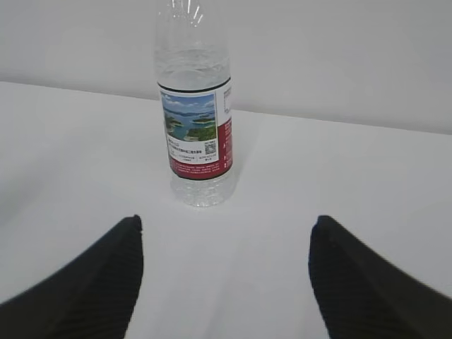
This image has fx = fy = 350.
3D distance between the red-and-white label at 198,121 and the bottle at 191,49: 5.8 cm
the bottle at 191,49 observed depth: 27.4 cm
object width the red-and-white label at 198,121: 5.8 cm
